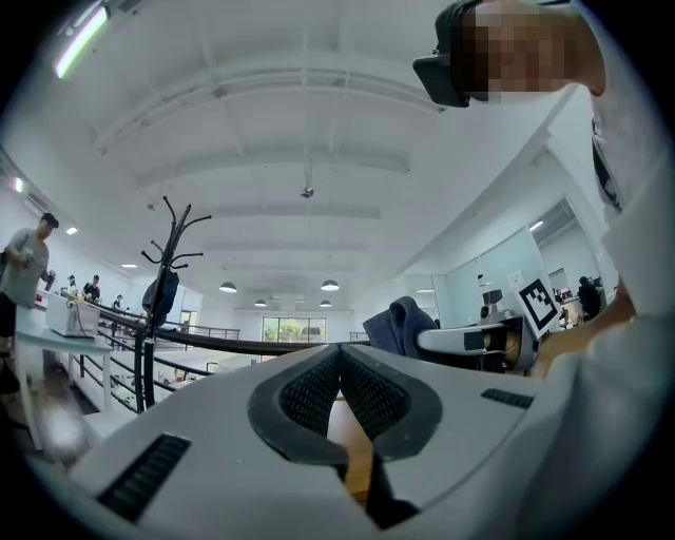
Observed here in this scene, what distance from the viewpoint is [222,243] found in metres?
4.793

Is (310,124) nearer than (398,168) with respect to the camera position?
Yes

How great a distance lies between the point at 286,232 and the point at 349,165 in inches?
109.68

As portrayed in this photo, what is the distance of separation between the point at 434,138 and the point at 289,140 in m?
2.894

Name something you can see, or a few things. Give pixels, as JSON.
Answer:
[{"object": "cloth", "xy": [404, 322]}, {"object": "coat stand", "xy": [171, 245]}]

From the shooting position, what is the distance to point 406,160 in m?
2.999

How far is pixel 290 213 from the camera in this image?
411.5 centimetres

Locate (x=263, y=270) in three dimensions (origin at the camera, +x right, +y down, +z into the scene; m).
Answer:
(-3.118, 0.034, 6.215)

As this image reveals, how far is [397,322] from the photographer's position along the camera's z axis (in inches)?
7.70

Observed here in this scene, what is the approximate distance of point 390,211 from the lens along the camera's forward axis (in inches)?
171.10

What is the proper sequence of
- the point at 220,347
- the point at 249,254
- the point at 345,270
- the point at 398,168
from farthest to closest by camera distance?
the point at 345,270 > the point at 249,254 > the point at 398,168 > the point at 220,347

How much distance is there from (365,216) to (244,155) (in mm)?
3378

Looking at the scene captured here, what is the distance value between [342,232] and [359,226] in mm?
584

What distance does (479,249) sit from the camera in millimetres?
3777

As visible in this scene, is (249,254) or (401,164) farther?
(249,254)

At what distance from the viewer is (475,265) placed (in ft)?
12.859

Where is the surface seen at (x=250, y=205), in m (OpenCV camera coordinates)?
(-2.355, -1.729, 3.773)

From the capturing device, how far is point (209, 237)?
4.456 meters
